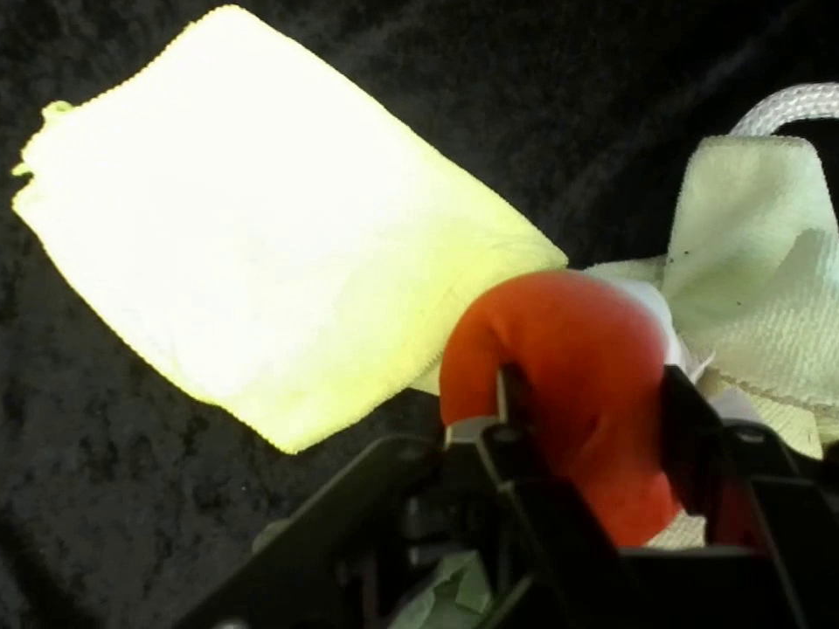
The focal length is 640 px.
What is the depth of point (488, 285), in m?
0.245
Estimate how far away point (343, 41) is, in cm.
27.6
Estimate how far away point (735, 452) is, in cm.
12.3
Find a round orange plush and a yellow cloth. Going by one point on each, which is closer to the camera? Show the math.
Round orange plush: at (554, 324), depth ≈ 15.9 cm
Yellow cloth: at (279, 243), depth ≈ 24.2 cm
Depths: 15.9 < 24.2
Closer: round orange plush
